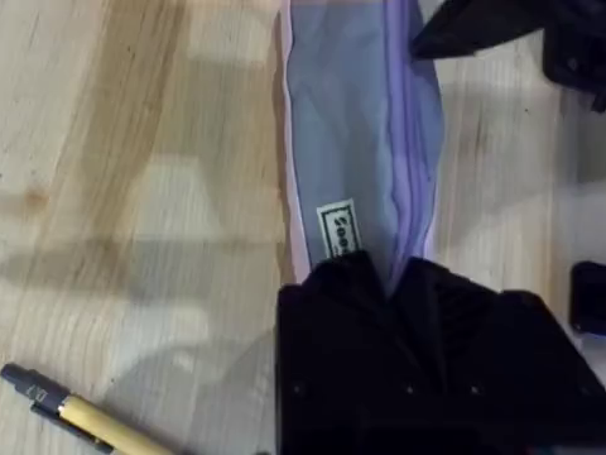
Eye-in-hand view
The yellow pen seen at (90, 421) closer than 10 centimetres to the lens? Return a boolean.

false

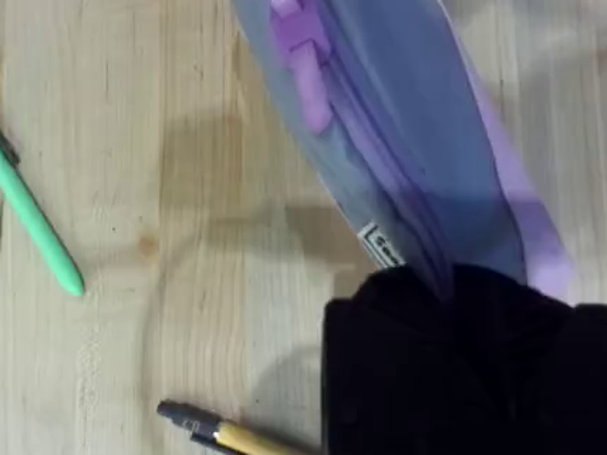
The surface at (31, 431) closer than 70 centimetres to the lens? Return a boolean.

true

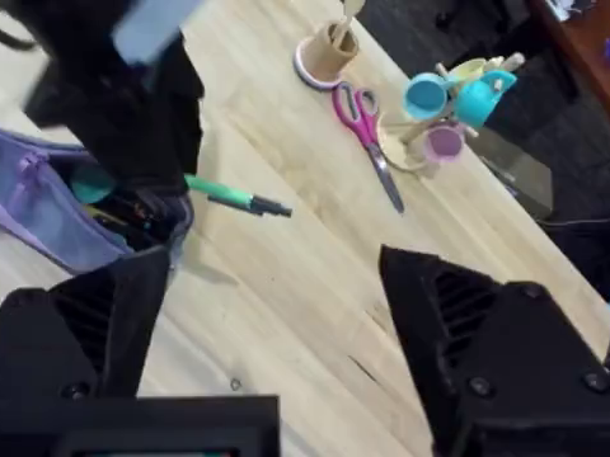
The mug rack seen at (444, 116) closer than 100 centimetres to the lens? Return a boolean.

true

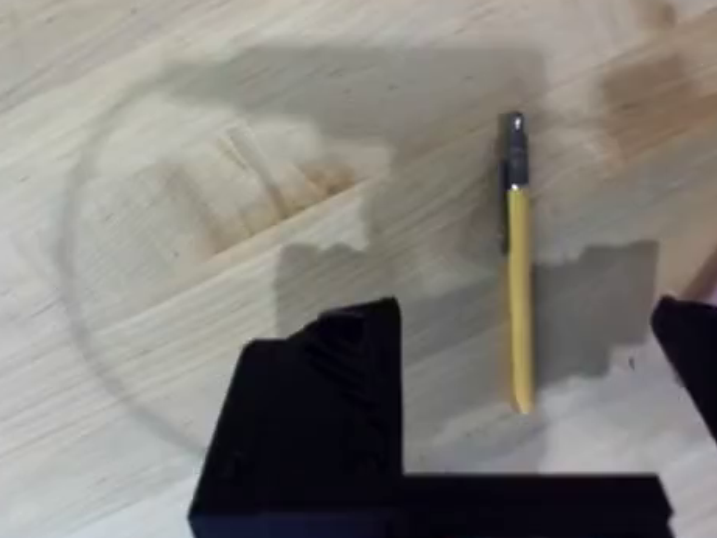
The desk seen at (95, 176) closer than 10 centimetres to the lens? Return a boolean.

false

